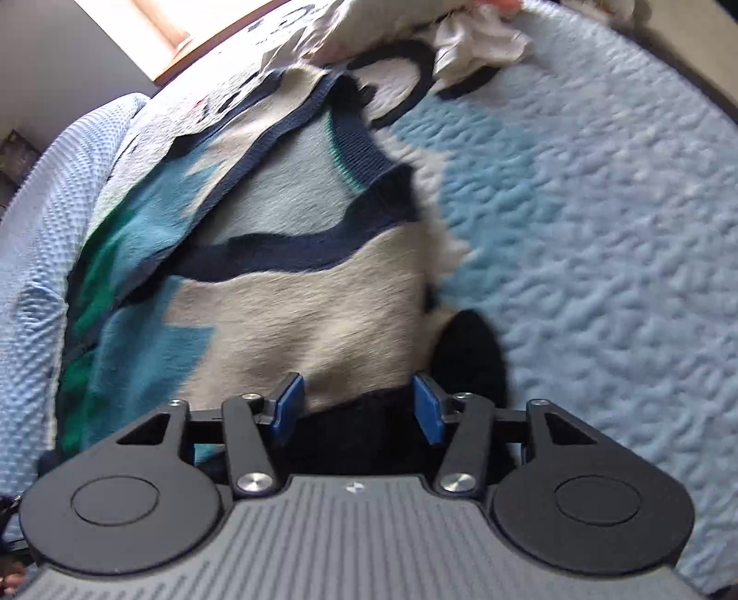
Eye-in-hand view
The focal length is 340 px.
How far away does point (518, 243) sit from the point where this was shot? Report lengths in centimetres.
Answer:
About 15.6 cm
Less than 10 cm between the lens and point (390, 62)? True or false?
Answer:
False
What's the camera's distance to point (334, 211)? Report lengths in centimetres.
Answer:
About 21.9 cm
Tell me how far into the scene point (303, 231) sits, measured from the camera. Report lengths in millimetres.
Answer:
About 224 mm
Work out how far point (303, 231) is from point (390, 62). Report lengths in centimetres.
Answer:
About 21.4 cm
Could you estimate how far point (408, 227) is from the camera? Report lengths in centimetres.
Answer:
About 17.5 cm
